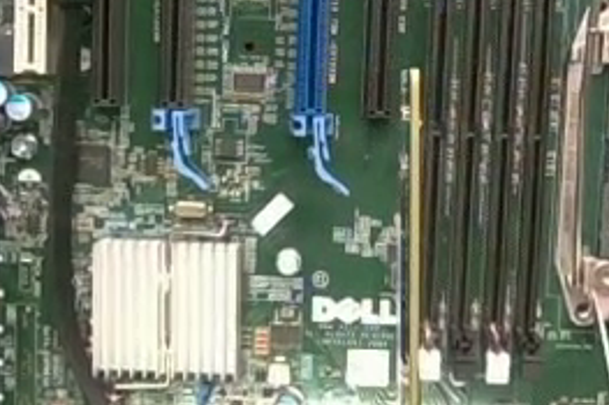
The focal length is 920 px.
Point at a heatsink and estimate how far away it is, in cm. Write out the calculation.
Position in the image: (165, 292)
Endpoints: (91, 311), (239, 311)
Apparent span = 239 − 91 = 148 px
Physical span ≈ 4.5 cm
Distance from the camera = focal length × physical span ÷ apparent span = 920 × 4.5 ÷ 148 = 28.0 cm
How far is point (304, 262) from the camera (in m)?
0.28
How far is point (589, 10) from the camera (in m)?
0.27
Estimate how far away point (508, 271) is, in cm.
28.1
